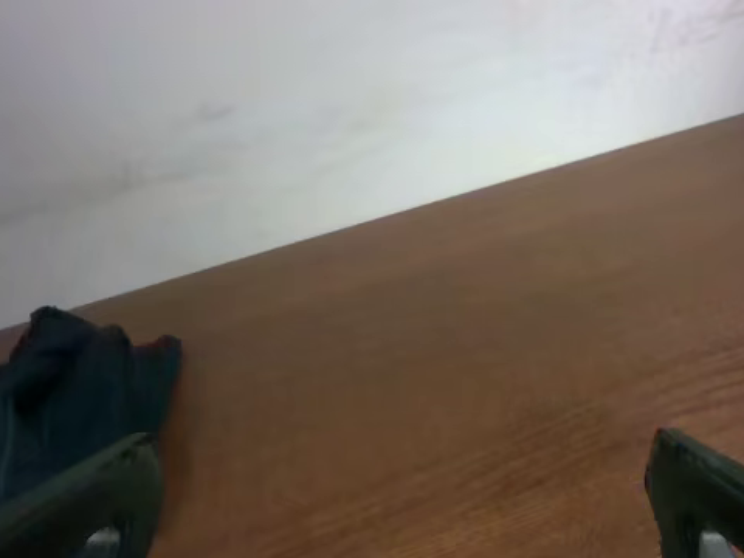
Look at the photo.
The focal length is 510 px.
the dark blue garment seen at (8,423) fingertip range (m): 0.280
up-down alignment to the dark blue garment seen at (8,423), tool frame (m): 0.116 down
